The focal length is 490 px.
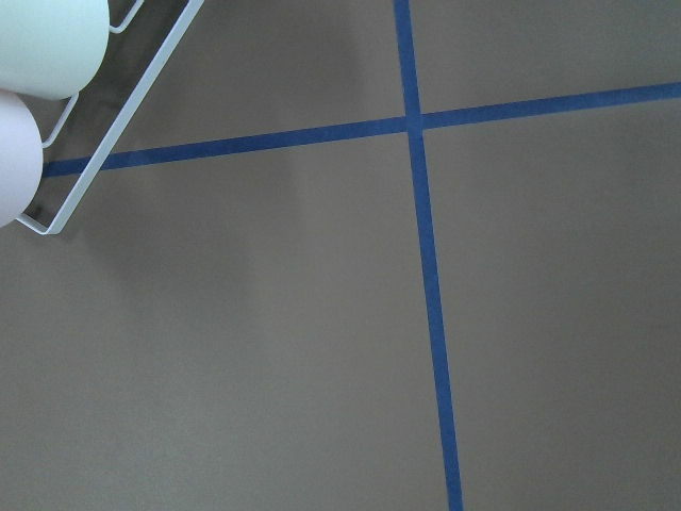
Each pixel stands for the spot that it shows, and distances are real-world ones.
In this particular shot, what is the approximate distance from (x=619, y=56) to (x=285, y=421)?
32.4cm

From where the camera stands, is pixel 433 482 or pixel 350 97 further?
pixel 433 482

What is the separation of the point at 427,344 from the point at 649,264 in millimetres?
156

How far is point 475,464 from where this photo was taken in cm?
33.9

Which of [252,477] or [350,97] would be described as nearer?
[350,97]

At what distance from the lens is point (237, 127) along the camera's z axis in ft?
1.059

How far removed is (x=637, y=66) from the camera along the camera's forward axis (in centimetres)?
31.6

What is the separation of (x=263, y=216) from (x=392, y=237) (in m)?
0.086

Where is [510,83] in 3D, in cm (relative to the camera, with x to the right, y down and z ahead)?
(10.9, -11.2, 31.8)

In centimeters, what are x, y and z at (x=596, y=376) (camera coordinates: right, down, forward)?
(17.2, 7.9, 33.3)

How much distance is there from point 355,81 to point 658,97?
0.195 m

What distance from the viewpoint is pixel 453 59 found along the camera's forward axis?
0.317m

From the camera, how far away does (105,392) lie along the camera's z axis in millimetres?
339

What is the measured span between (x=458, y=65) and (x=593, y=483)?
0.973 feet

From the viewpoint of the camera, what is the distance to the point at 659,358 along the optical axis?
0.331 meters

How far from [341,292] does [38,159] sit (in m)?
0.187

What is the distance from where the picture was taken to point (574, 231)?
325 mm

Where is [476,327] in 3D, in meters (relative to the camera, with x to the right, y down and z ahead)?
(0.090, 0.046, 0.332)

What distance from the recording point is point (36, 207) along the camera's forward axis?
328 millimetres

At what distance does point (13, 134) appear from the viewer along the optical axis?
225 mm
